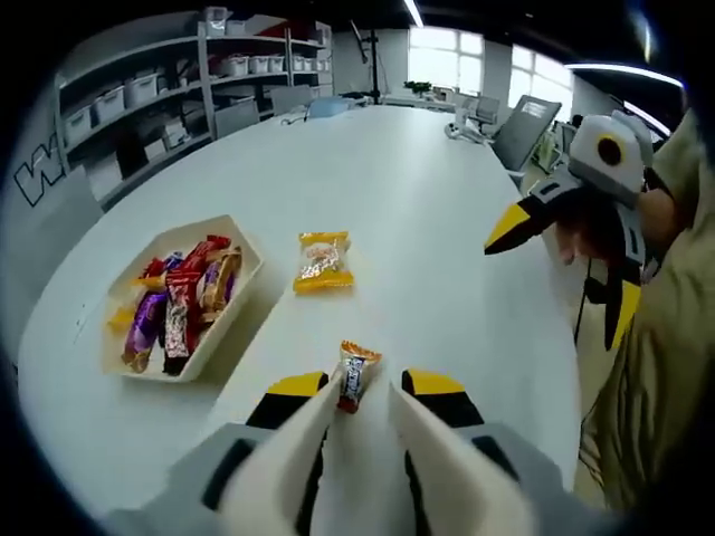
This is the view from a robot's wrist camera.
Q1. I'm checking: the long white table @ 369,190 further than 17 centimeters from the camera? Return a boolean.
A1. True

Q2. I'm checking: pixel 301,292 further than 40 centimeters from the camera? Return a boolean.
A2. False

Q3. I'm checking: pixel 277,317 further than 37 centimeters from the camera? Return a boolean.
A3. False

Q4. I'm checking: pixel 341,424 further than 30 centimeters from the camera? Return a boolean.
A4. False

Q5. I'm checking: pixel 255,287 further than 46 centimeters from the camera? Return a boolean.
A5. False

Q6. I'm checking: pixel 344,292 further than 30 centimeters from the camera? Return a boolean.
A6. False

